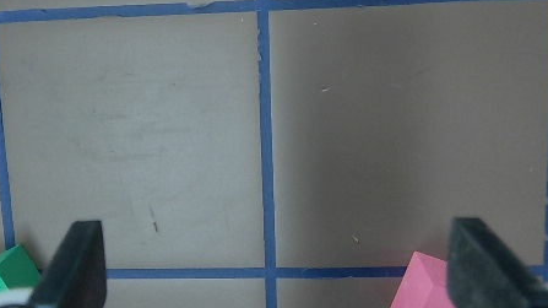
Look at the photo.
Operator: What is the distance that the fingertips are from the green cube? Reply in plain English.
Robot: Measured at the fingertips, my distance to the green cube is 0.418m.
